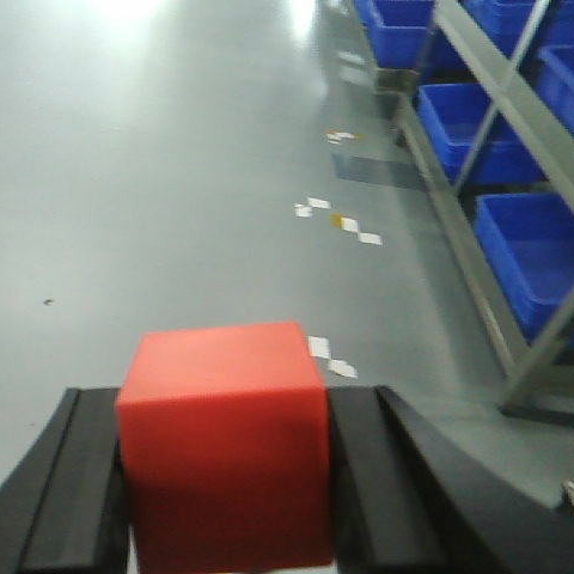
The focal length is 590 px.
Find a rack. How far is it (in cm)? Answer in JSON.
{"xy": [548, 373], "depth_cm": 134.0}
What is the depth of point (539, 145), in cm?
133.2
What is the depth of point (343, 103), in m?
2.55
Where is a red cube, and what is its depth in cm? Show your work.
Pixel: (223, 407)
Endpoints: (122, 458), (327, 441)
Span in the image = √((327 − 122)² + (458 − 441)²) = 206 px
Actual span ≈ 3.3 cm
Distance from the camera = focal length × actual span ÷ span in the image = 590 × 3.3 ÷ 206 = 9.5 cm
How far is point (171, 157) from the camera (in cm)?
201.0
